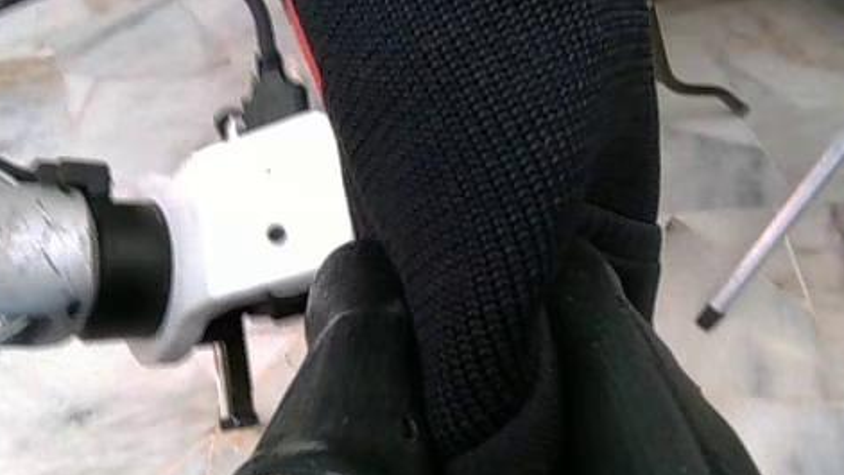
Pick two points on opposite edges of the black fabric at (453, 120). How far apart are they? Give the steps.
Actual size ≈ 3.2 cm
Edge pixels: (342, 156), (650, 58)
Size in the image = √((650 − 342)² + (156 − 58)²) = 323 px
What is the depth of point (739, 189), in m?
1.174
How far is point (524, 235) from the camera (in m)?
0.061
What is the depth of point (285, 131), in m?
0.241
